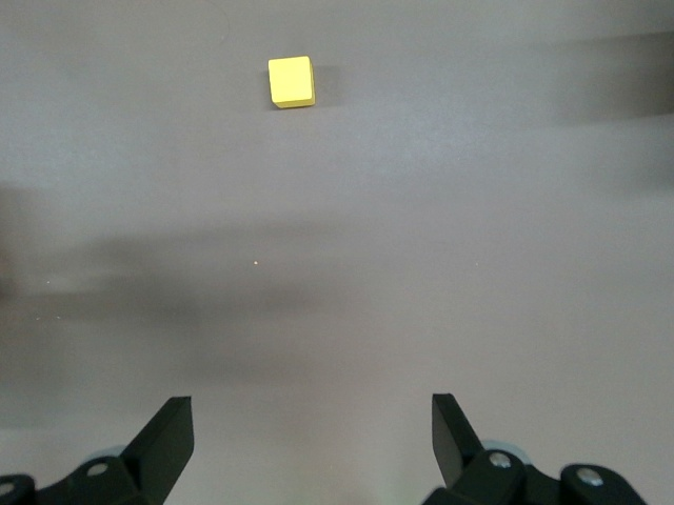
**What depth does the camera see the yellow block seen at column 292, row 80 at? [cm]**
48.7 centimetres

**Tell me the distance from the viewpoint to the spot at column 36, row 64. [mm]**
544 millimetres

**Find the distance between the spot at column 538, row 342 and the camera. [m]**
0.589 metres

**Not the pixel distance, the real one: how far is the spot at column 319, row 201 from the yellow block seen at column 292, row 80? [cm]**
15.9 centimetres

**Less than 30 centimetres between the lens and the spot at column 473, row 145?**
no

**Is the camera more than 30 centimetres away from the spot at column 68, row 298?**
yes

